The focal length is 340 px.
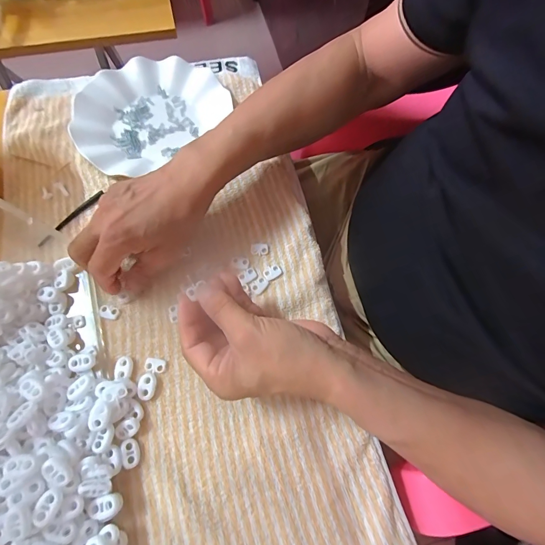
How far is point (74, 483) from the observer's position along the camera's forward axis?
248 mm

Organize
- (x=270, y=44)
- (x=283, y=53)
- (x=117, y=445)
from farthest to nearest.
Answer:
(x=270, y=44) → (x=283, y=53) → (x=117, y=445)

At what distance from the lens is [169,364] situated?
31.1cm

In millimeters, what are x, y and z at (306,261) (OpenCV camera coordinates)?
(36, -11, 353)

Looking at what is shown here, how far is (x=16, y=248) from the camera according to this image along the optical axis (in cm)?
33.7

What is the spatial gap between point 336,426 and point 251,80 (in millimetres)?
429

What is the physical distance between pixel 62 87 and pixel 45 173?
140 mm

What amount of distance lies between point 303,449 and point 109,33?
0.60m

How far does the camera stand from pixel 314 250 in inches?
14.05

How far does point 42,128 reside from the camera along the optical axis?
0.41 m

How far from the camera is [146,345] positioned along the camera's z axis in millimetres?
316

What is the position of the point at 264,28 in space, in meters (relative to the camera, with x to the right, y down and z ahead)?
(-0.033, -0.990, 1.359)

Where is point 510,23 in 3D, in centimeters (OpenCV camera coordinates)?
(14.9, -15.6, 21.0)

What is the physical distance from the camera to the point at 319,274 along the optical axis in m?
0.34

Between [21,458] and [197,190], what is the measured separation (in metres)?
0.24

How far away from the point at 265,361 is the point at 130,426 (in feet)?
0.46

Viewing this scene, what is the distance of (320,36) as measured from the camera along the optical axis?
4.000 ft

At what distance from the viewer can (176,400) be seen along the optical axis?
0.30 metres

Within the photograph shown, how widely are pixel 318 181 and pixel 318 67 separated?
0.486ft

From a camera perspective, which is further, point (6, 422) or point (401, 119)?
point (401, 119)

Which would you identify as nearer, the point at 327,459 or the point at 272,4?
the point at 327,459

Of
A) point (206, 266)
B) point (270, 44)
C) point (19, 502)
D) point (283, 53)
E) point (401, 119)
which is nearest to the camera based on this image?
point (19, 502)

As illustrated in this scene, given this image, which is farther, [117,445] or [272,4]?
[272,4]
